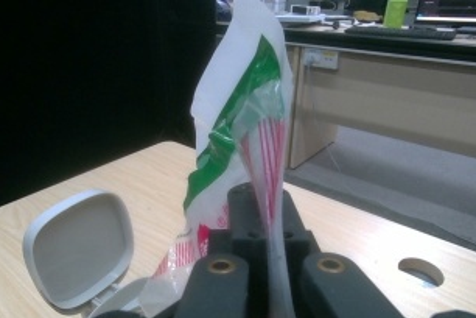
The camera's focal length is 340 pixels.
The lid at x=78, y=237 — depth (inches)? 8.9 inches, roughly.
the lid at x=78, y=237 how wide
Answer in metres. roughly 0.076 metres
